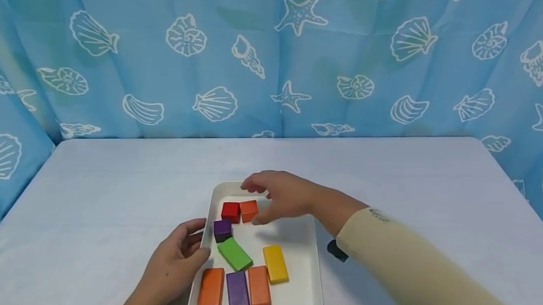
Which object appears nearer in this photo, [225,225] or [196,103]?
[225,225]

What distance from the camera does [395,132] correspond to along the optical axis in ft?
2.68

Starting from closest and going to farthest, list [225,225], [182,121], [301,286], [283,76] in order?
[301,286], [225,225], [283,76], [182,121]

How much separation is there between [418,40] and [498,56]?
0.661 ft

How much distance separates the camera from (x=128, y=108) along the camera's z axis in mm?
755

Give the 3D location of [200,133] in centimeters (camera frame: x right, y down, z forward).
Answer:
(-16.7, -5.0, 82.6)

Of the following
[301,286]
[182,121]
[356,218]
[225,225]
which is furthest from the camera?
[182,121]

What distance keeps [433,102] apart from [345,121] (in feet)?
0.69

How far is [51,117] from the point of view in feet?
2.58

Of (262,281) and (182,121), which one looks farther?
(182,121)

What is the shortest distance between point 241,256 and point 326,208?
0.18 m

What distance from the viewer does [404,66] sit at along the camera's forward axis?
680mm

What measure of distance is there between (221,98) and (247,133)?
0.13m

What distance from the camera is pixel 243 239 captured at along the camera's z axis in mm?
620

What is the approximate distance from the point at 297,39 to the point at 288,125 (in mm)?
235

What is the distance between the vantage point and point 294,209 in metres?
0.54

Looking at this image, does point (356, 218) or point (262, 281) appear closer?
point (356, 218)

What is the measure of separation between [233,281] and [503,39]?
28.06 inches

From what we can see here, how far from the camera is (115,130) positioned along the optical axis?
0.80m

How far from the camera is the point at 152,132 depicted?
0.81 metres

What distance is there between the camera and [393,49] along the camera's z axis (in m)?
0.64

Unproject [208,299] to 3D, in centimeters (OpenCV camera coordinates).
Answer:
(-9.1, 23.8, 54.6)

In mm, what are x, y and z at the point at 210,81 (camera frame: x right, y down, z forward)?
(-128, -165, 716)
